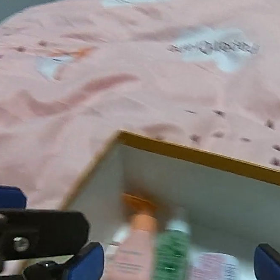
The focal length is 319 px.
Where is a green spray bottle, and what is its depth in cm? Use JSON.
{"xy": [170, 269], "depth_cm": 27.3}
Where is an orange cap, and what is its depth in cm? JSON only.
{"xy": [143, 221], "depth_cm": 32.1}
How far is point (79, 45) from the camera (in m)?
0.554
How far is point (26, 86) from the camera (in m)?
0.410
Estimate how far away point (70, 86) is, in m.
0.434
